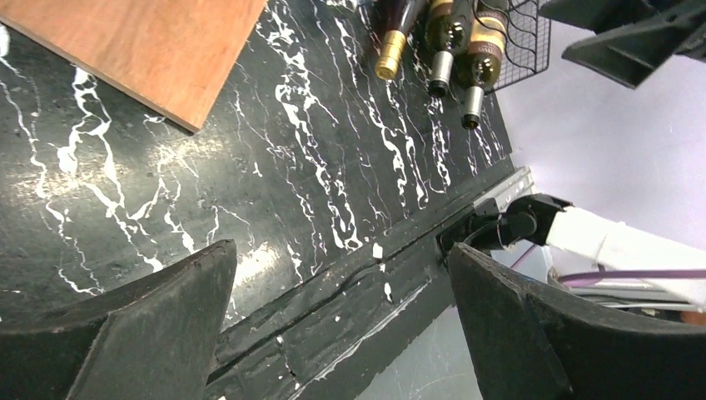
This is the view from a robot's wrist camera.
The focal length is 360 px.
Hey, quick one: is the wooden board at (157, 46) or the wine bottle at (405, 17) closer to the gripper's fingertips?
The wooden board.
Along the horizontal axis of the image, is the wooden board at (157, 46) left or right of the black cap at (437, 85)?
Left.
If the robot picked up the black cap at (437, 85) and carried it over to the wine bottle at (405, 17), would it move up or down in the image?
Up.
If the robot picked up the wooden board at (157, 46) and carried it to the black cap at (437, 85), would that object end up farther from the camera or closer to it than where it started?
Farther.
